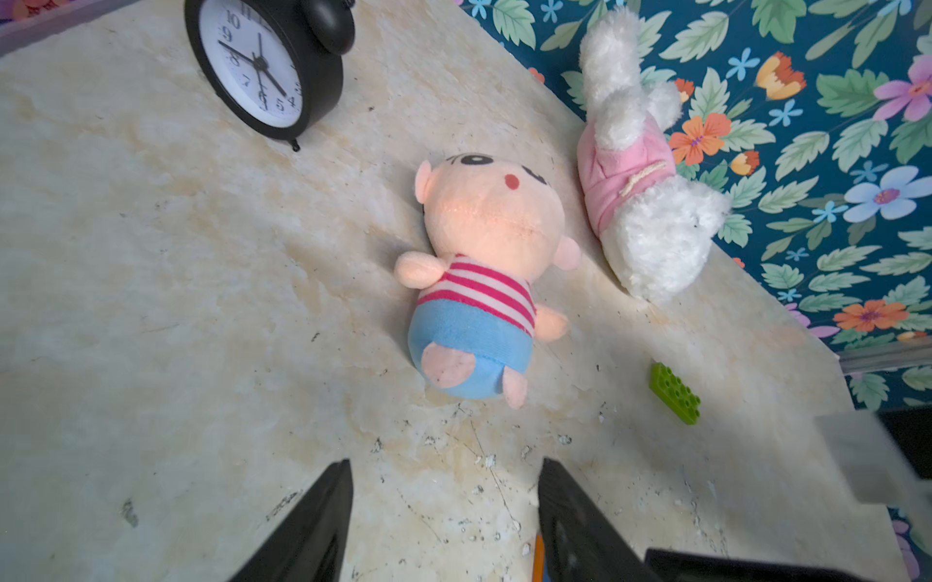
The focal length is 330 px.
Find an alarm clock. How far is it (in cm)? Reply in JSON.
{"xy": [270, 47], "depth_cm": 20.2}
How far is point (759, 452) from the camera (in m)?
0.400
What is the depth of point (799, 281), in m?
0.592
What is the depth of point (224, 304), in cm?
19.7
